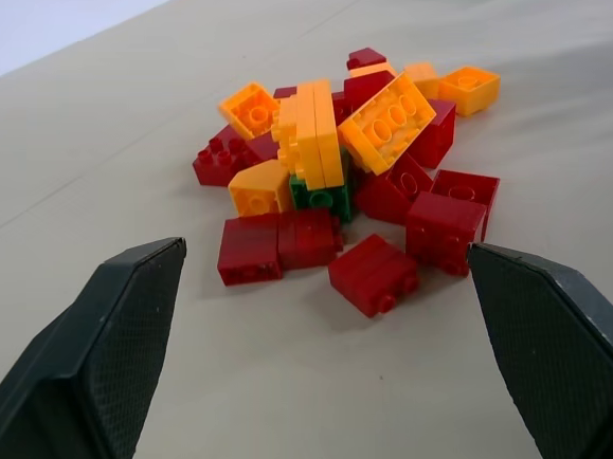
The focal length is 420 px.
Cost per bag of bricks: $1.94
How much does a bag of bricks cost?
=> A bag of bricks costs $1.94.
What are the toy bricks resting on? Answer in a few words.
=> On a pale, flat surface
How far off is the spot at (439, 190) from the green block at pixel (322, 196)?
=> Close to 0.059 m.
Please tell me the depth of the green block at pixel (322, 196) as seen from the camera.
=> Maybe 0.216 m.
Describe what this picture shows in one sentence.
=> A pile of toy building bricks, mostly dark red and yellow-orange with some green, sits on a pale surface in front of two black gripper fingers.
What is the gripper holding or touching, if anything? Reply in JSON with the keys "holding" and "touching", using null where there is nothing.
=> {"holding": null, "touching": null}
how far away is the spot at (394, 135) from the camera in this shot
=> The spot at (394, 135) sits about 0.206 m away.
